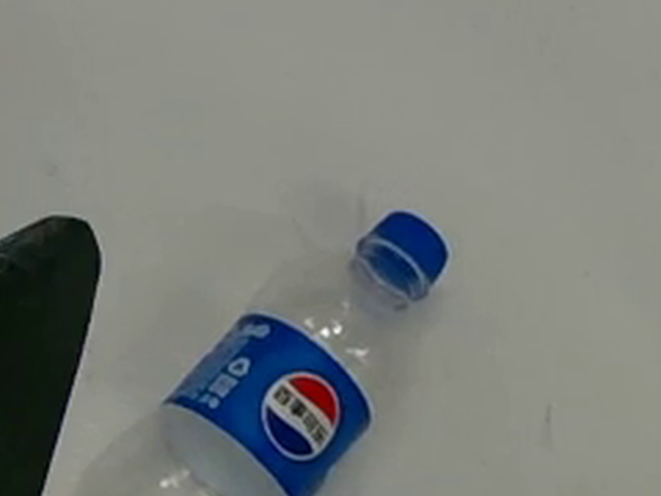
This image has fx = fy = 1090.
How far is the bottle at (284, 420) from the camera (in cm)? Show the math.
Actual span ≈ 5.3 cm
Opposite edges: (206, 355), (335, 463)
Apparent span = √((335 − 206)² + (463 − 355)²) = 168 px
Depth = focal length × actual span ÷ apparent span = 1090 × 5.3 ÷ 168 = 34.4 cm
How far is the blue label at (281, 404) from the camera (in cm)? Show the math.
Actual span ≈ 5.3 cm
Opposite edges: (214, 348), (340, 454)
Apparent span = √((340 − 214)² + (454 − 348)²) = 165 px
Depth = focal length × actual span ÷ apparent span = 1090 × 5.3 ÷ 165 = 35.0 cm
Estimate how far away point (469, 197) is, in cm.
46.5
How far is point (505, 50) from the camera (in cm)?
51.1
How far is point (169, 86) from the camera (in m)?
0.442
